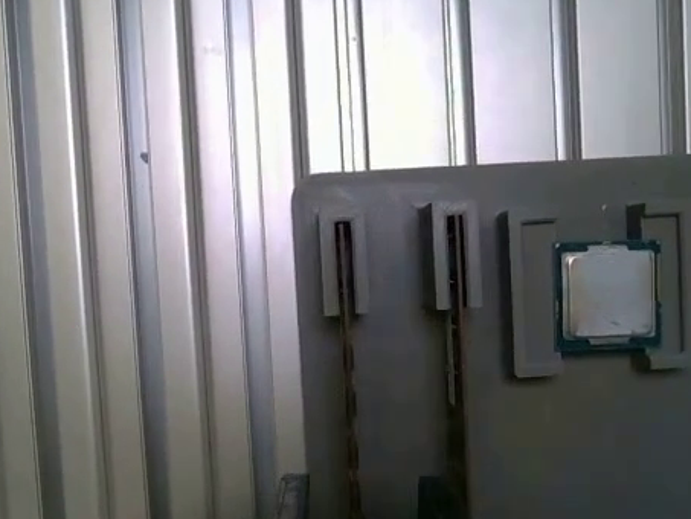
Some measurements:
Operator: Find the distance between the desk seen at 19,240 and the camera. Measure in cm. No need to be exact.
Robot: around 22 centimeters
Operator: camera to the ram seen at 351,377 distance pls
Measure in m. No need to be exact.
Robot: around 0.21 meters
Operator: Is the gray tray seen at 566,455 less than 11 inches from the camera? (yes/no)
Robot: yes
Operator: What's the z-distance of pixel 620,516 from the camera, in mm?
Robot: around 215 millimeters
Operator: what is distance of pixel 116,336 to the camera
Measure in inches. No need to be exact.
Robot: around 9 inches
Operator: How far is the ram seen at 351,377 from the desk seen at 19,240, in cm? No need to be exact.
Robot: around 13 centimeters
